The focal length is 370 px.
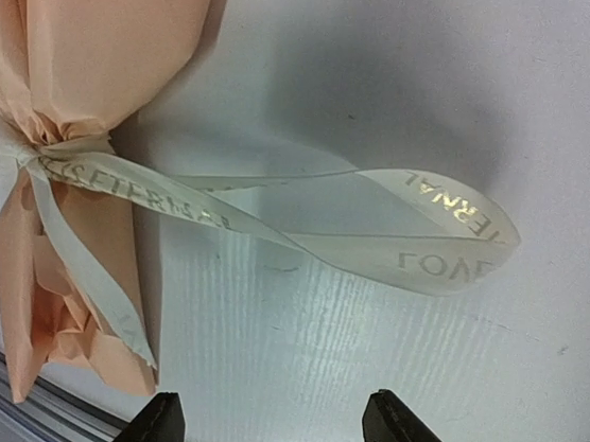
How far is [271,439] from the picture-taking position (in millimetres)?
195

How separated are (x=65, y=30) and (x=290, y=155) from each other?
106 millimetres

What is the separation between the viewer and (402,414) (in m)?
0.077

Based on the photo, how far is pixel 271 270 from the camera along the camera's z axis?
6.71 inches

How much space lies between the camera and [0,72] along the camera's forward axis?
104 mm

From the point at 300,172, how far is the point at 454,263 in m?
0.078

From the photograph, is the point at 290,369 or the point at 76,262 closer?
the point at 76,262

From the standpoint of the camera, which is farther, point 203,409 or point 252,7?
point 203,409

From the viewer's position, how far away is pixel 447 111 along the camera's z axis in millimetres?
140

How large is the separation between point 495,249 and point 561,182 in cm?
4.5

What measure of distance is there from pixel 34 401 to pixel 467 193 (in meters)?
0.353

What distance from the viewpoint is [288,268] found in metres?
0.169

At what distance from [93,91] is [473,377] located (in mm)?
217

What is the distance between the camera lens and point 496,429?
0.164m

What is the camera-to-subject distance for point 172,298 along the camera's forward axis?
186 millimetres

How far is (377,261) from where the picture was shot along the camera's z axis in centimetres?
15.6

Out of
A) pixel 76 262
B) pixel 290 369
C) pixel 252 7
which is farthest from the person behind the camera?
pixel 290 369

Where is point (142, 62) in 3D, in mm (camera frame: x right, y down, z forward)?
(-59, -63, 126)

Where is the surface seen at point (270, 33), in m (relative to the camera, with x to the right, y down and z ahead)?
(-0.010, -0.083, 0.147)

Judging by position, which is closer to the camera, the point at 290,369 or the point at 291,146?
the point at 291,146

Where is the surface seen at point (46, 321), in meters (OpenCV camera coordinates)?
(-0.122, 0.050, 0.147)

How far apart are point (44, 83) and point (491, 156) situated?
182 mm

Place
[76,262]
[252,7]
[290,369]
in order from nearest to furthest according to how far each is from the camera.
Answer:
[76,262] → [252,7] → [290,369]
